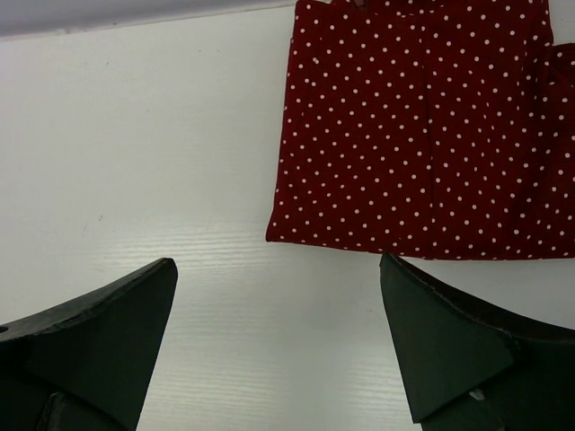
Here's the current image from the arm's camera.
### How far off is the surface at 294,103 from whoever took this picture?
About 11.7 inches

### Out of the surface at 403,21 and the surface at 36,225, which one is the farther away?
The surface at 36,225

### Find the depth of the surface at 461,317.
About 3.2 inches

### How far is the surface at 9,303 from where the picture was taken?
About 13.8 inches

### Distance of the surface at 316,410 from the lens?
About 11.7 inches

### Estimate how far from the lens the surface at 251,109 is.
About 13.0 inches

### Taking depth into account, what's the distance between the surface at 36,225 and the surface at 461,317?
About 15.8 inches

